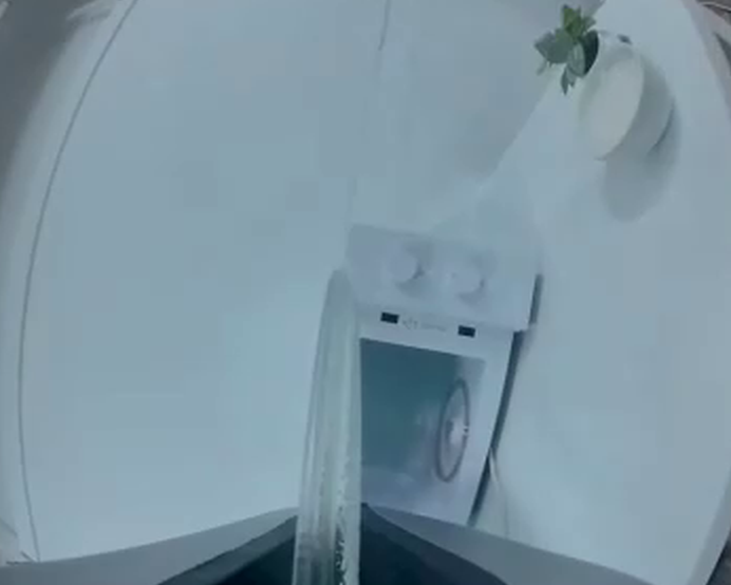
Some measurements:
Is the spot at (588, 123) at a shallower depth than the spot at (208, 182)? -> yep
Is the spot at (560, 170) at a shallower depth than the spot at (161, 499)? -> yep
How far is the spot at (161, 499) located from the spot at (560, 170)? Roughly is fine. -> approximately 1131 millimeters
